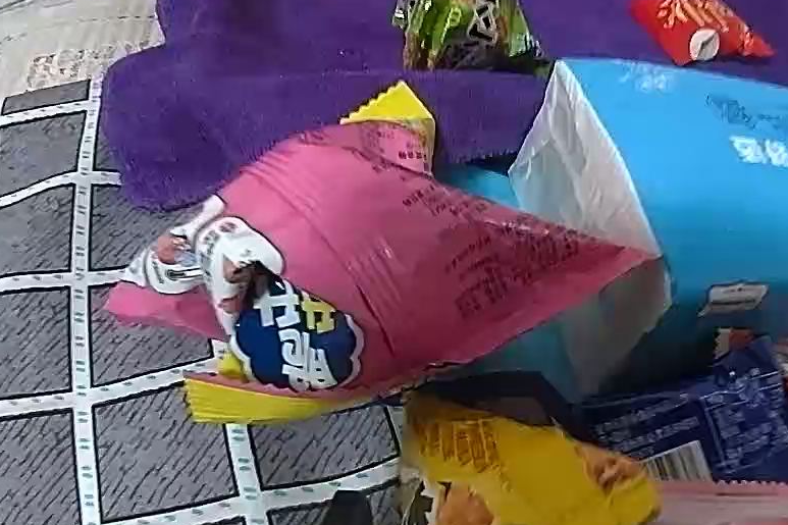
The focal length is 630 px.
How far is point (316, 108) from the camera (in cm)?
16.4
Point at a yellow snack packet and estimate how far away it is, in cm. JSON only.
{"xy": [506, 478], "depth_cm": 9.8}
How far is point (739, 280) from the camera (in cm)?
13.5
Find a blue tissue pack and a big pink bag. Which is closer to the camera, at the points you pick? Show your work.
Blue tissue pack: at (771, 193), depth ≈ 15.0 cm
Big pink bag: at (404, 244), depth ≈ 11.4 cm
Depths: 11.4 < 15.0
Closer to the camera: big pink bag
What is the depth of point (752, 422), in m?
0.14
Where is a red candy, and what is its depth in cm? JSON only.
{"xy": [699, 24], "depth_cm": 27.5}
